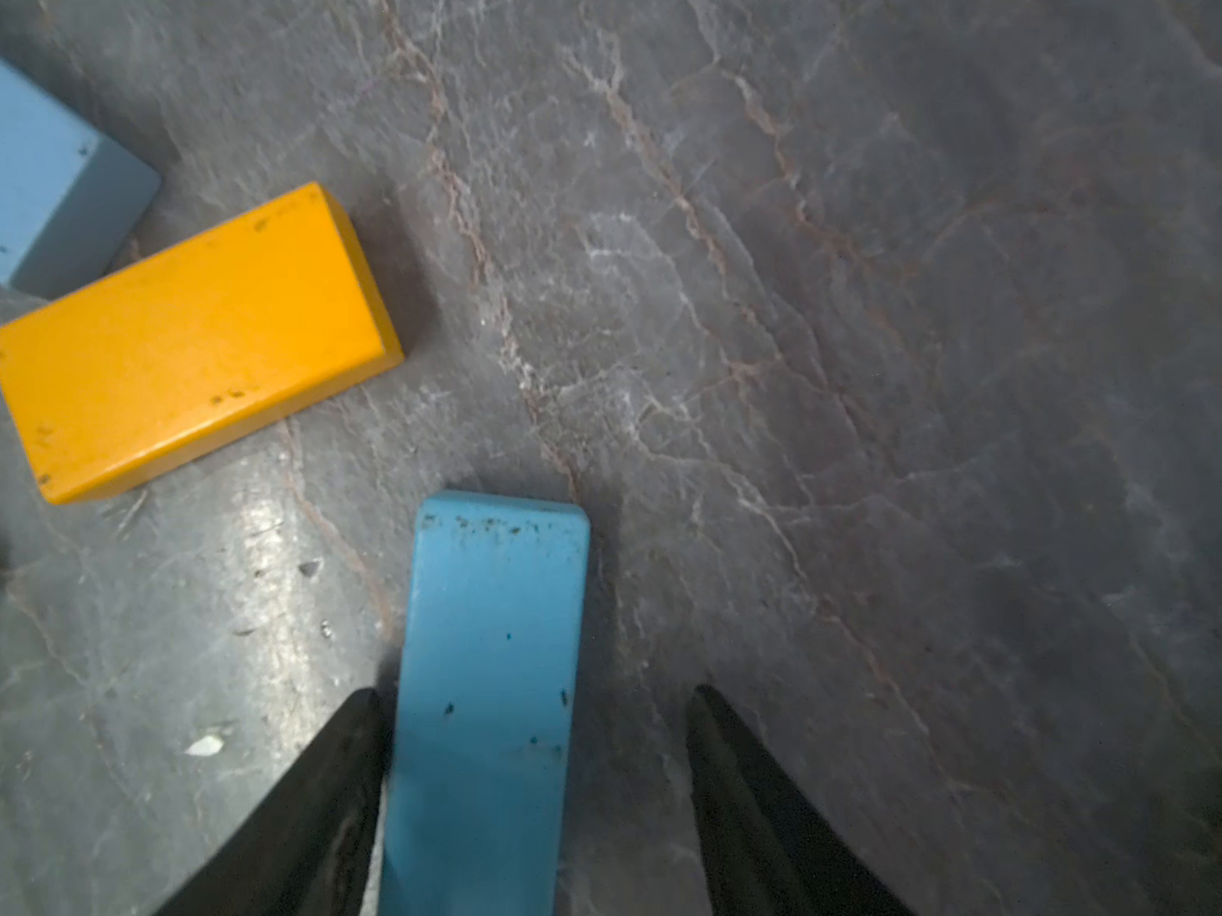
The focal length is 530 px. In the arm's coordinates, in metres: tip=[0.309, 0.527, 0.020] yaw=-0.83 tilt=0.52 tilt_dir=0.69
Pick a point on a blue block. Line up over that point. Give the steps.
Blue block: at (488, 628)
Spot straight below the gripper: (538, 732)
Offset right in the picture ≈ -0.009 m
Offset up in the picture ≈ 0.020 m
Picture right, in the arm's axes = (cos(yaw), sin(yaw)) = (cos(-0.83), sin(-0.83)) = (0.675, -0.738)
Picture up, in the arm's axes = (-sin(yaw), cos(yaw)) = (0.738, 0.675)
Move = offset right * picture right + offset up * picture up = -0.009 * (0.675, -0.738) + 0.020 * (0.738, 0.675) = (0.009, 0.020) m
Goal = tip + move = (0.309, 0.527) + (0.009, 0.020) = (0.318, 0.547) m
Distance to move = sqrt(0.009^2 + 0.020^2) = 0.022 m
Lined up to begin with (within 0.02 m)? 0.022 >= 0.02, so no
